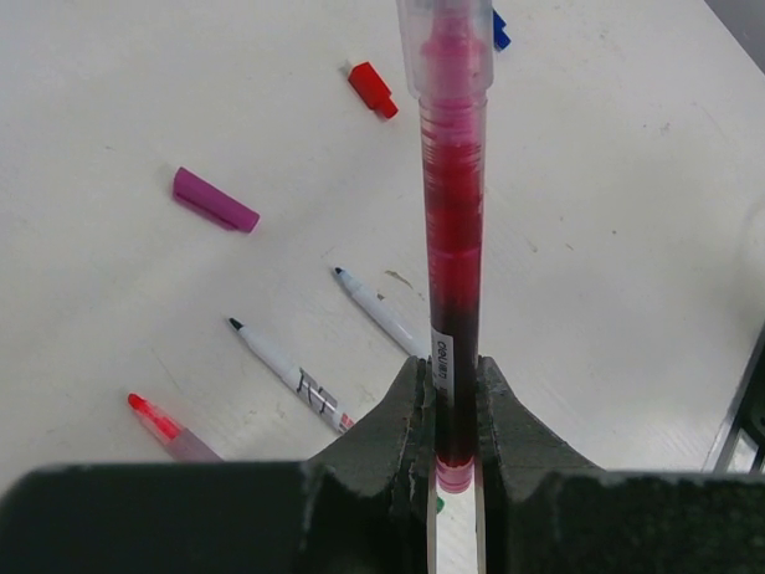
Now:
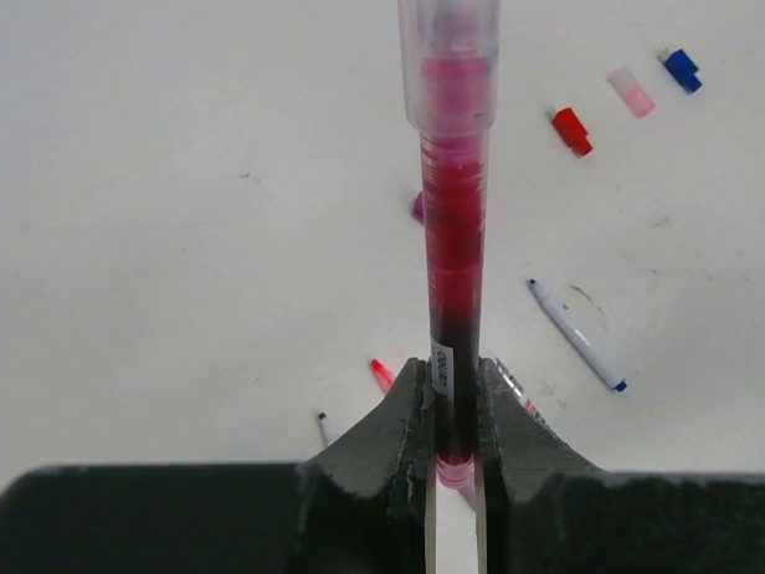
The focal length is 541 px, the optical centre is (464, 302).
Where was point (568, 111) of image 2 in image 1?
[366, 66]
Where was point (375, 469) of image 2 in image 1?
on the gripper
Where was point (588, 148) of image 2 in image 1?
[393, 110]
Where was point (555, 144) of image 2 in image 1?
[354, 106]
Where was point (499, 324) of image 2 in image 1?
[303, 326]
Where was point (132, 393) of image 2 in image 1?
out of view
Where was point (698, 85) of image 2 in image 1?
[507, 41]
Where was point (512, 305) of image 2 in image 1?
[317, 300]
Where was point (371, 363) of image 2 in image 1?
[128, 398]
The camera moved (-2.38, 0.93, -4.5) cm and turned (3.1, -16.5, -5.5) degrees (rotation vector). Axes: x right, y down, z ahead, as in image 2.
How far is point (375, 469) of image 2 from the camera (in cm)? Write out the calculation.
Match in image 1: it moves with the camera, so can't triangulate
Depth ≈ 7.4 cm
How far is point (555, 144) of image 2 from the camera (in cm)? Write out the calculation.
Match in image 1: (354, 106)
Lens distortion: small
With the camera's turn undone = (354, 106) rotated by (-3.1, 16.5, 5.5) degrees = (529, 139)
Disparity in x = 529 - 555 = -26 px
Pixels from centre = 529 - 464 = 65 px
Depth = (focal length · move right - pixels from centre · move ahead) / disparity = (541 · (-2.38) - 65 · (-4.5)) / (-26) = (-1287.58 - (-292.5)) / (-26) = -995.08 / (-26) = 38.3 cm
